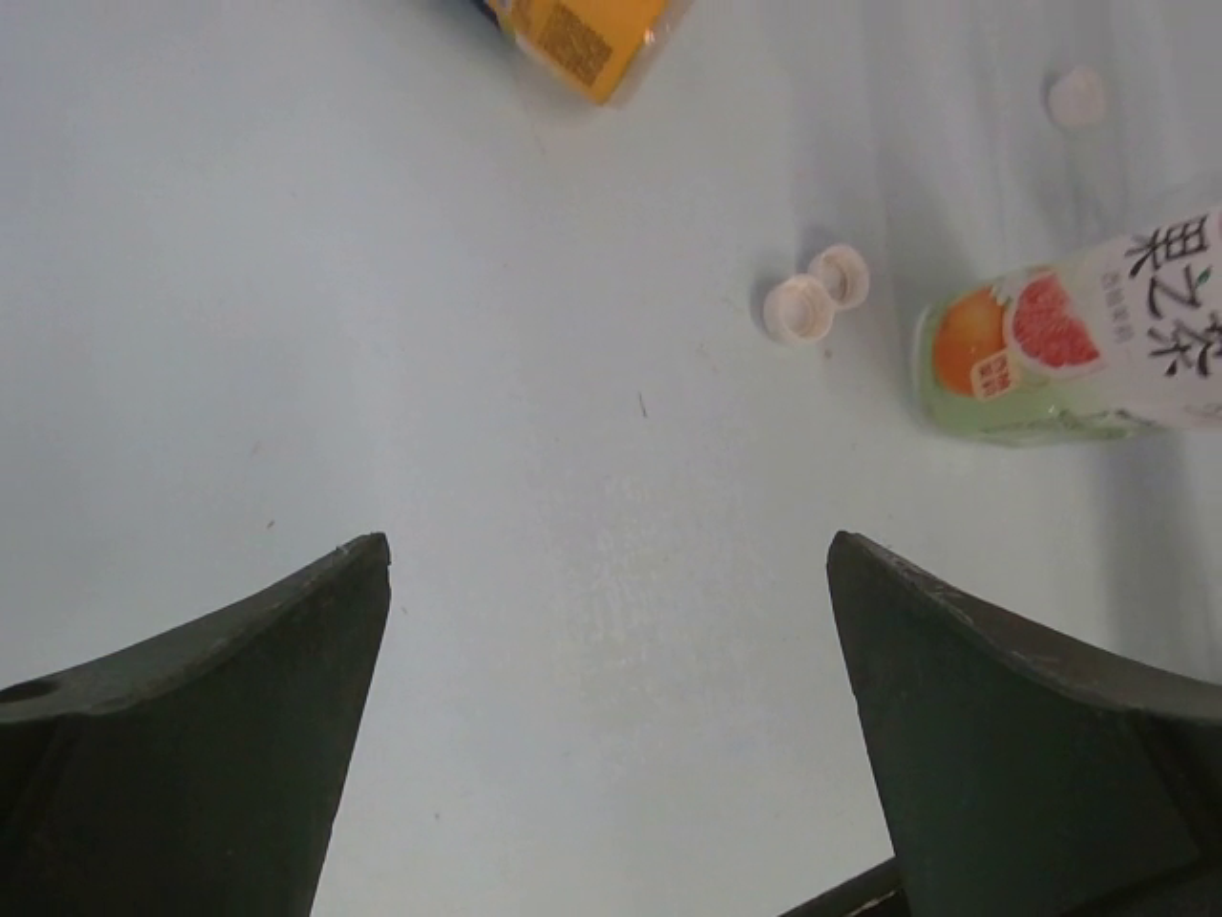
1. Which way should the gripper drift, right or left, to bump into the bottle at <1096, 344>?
right
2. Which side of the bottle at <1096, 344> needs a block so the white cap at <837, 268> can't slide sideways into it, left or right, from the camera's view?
left
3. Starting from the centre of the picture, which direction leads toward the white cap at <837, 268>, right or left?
right
